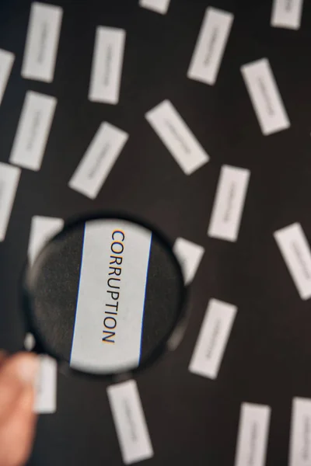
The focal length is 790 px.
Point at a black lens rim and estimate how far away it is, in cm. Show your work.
Location: (164, 341)
Edge pixels: (26, 319), (183, 280)
Size in pixels = √((183 - 26)² + (319 - 280)²) = 162 px
Actual size ≈ 7.3 cm
Distance = focal length × actual size / size in pixels = 790 × 7.3 / 162 = 35.6 cm
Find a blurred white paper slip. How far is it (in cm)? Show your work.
Location: (130, 422)
Edge pixels: (120, 384), (138, 460)
Size in pixels = √((138 - 120)² + (460 - 384)²) = 78 px
Actual size ≈ 4.8 cm
Distance = focal length × actual size / size in pixels = 790 × 4.8 / 78 = 48.6 cm
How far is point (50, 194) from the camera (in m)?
0.49
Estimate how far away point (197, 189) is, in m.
0.50
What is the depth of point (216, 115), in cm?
50.0
